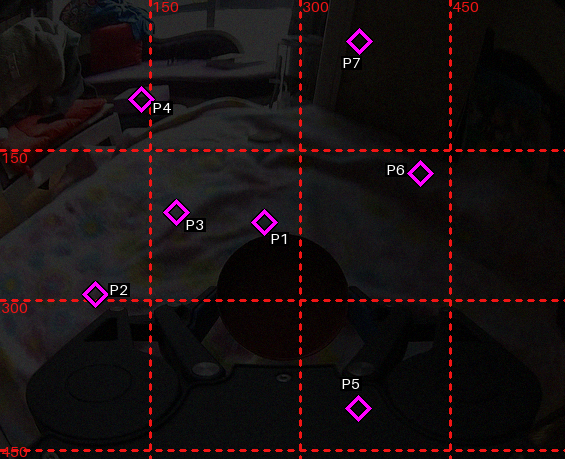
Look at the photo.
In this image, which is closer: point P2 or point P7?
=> point P2
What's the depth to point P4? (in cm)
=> 84.2
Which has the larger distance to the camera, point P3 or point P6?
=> point P6
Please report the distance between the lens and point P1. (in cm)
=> 36.4
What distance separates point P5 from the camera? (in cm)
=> 4.8
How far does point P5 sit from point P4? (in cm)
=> 114.0
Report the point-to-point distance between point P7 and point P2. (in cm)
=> 76.0
